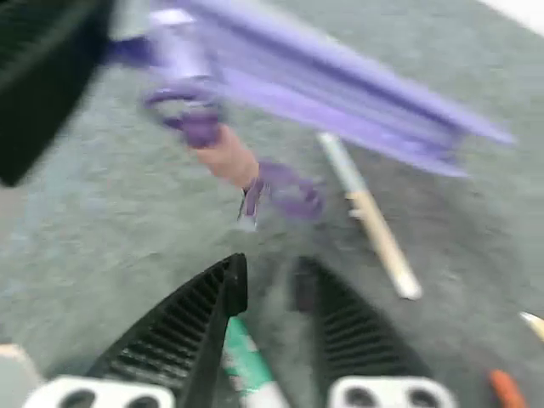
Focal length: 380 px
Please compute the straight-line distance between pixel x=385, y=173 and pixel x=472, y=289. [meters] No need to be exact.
approx. 0.10 meters
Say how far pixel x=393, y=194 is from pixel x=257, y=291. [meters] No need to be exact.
approx. 0.12 meters
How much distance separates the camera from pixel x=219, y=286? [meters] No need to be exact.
approx. 0.11 meters
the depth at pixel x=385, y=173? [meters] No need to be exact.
approx. 0.29 meters
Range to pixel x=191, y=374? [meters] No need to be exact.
approx. 0.08 meters
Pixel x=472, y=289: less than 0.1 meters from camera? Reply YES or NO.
NO
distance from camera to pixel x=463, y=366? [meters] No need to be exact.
approx. 0.23 meters
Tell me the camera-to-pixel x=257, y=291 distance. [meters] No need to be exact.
approx. 0.25 meters
